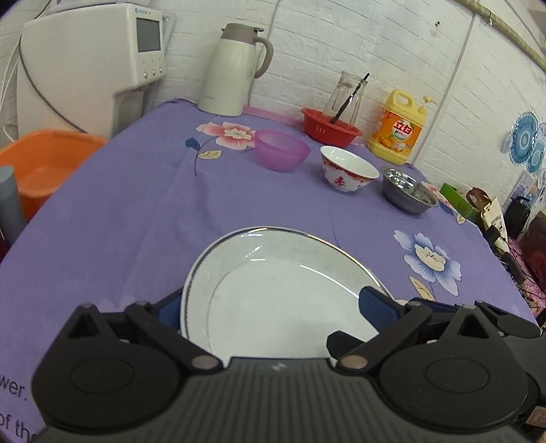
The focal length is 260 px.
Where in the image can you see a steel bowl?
[408, 191]

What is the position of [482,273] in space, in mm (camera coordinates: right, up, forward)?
(388, -92, 373)

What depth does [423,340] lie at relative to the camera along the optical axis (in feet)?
0.267

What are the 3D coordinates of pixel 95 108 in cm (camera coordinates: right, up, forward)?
(-45.1, 28.4, 44.0)

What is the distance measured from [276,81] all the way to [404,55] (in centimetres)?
44.2

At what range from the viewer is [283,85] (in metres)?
0.687

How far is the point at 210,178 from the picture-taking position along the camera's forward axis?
1.089 feet

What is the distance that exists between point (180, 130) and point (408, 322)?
19.16 inches

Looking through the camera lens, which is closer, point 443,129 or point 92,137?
point 92,137

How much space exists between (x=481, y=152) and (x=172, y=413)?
1.295 meters

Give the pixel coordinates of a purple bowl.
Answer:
[282,150]

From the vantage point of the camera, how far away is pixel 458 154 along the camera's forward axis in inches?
34.04

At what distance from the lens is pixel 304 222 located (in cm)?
31.8

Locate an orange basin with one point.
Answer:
(37, 164)

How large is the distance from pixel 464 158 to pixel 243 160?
1003mm

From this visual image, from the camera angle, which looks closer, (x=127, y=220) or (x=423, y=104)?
(x=127, y=220)

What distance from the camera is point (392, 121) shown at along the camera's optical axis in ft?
2.222

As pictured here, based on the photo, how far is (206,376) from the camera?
5.4 cm

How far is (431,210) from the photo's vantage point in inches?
20.76

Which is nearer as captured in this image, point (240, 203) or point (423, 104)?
point (240, 203)
